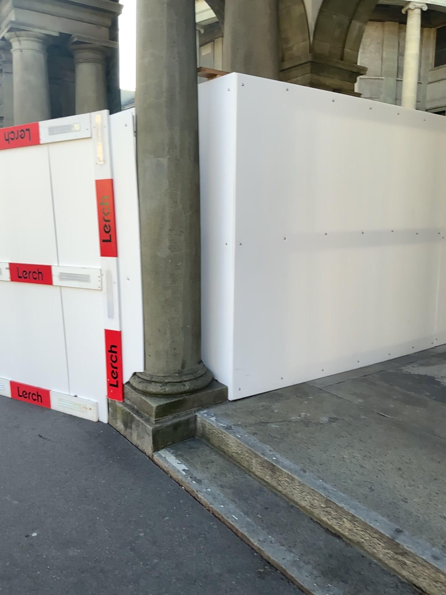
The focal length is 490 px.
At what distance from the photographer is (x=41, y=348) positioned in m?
3.91

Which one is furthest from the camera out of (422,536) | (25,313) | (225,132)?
(25,313)

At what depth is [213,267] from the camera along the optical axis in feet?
11.1

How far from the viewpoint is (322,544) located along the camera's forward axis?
7.15ft

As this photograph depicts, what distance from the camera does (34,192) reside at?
364 cm

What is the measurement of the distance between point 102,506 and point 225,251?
165cm

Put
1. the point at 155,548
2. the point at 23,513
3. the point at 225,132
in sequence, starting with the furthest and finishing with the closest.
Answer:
the point at 225,132 → the point at 23,513 → the point at 155,548

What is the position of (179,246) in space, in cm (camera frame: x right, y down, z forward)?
(-27, -28, 310)

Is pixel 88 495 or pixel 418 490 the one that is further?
pixel 88 495

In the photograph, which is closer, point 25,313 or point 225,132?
point 225,132

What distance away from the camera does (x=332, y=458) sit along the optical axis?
2598 mm

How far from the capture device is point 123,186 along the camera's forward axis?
10.3 ft

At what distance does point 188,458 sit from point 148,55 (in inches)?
94.1

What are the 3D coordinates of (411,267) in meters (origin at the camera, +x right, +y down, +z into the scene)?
(1.67, -0.21, 4.36)

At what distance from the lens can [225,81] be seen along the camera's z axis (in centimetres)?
308

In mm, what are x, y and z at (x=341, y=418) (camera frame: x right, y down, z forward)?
(741, 791, 3064)

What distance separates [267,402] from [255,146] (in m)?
1.70

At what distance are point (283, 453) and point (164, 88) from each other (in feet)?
7.19

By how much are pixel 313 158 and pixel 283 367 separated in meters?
1.49

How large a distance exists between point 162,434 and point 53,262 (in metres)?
1.53

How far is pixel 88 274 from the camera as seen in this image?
3.44 m

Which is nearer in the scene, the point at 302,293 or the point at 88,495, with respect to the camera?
the point at 88,495

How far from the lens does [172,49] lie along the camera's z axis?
2879 mm
